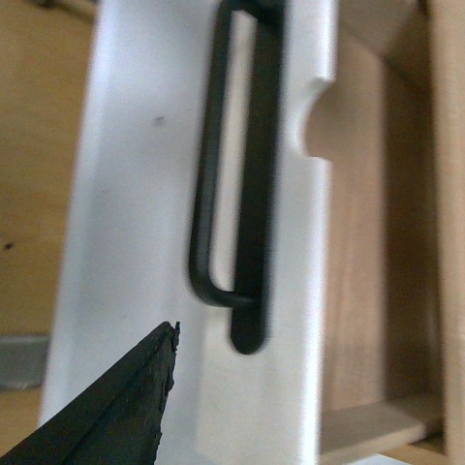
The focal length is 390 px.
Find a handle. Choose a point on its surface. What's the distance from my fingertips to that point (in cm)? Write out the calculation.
Where the fingertips would meet: pixel (317, 323), depth ~ 10.0 cm
Handle: pixel (246, 299), depth ~ 16.9 cm
Forward = object depth - fingertip depth = 16.9 - 10.0 = 6.9 cm
Right of the fingertips ~ -2.6 cm
Down from the fingertips ~ 0.5 cm
Total distance = sqrt(forward**2 + right**2 + down**2) = sqrt(6.9**2 + (-2.6)**2 + 0.5**2) = 7.4 cm
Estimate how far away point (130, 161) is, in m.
0.322
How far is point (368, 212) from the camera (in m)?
0.309
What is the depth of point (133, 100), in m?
0.330
